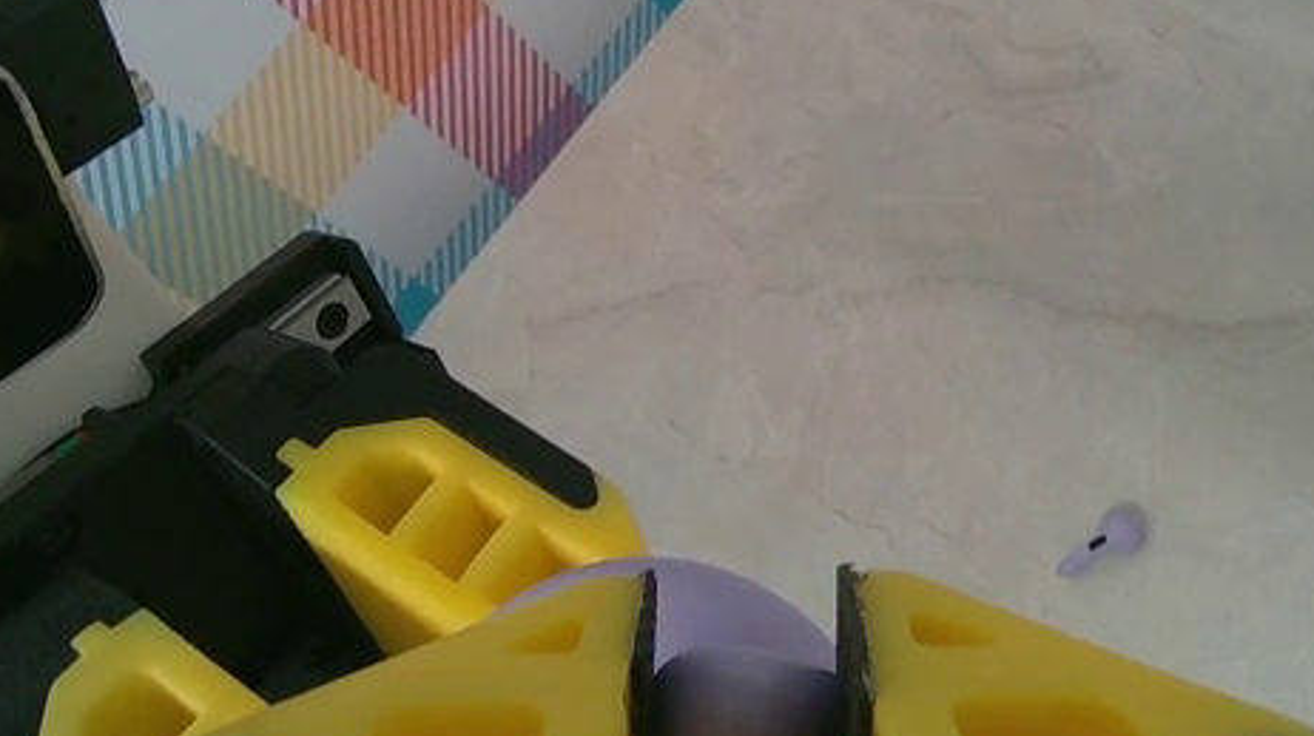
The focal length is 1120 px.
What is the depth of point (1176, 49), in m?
0.51
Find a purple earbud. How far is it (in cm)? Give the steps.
Location: (1119, 535)
Endpoints: (1078, 575), (1142, 510)
Size in the image = √((1142 - 1078)² + (575 - 510)²) = 91 px
Real size ≈ 3.3 cm
Depth = focal length · real size / size in the image = 1120 · 3.3 / 91 = 40.6 cm
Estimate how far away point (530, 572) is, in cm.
13.0
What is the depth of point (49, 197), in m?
0.12
